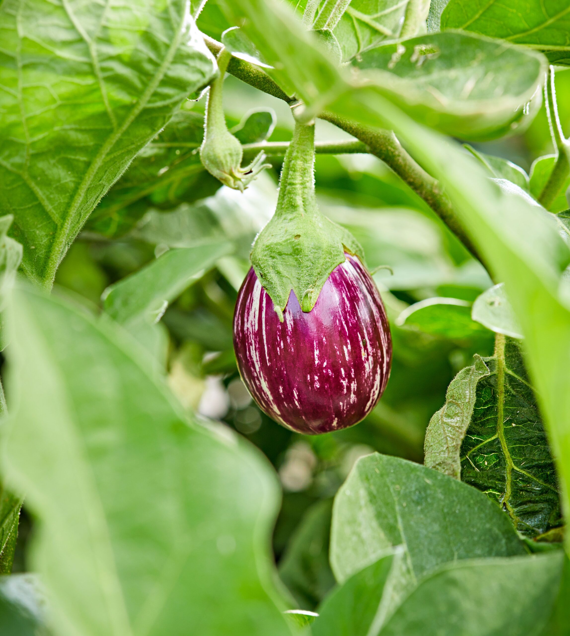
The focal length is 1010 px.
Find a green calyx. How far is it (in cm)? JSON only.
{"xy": [299, 233], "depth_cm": 41.1}
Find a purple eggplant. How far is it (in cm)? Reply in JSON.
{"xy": [315, 351], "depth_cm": 40.4}
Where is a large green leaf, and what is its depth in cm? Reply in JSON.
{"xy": [497, 438], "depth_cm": 41.6}
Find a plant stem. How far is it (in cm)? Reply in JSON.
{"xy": [371, 140], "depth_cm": 44.7}
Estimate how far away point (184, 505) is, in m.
0.29
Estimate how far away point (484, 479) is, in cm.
41.2
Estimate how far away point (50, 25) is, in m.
0.35
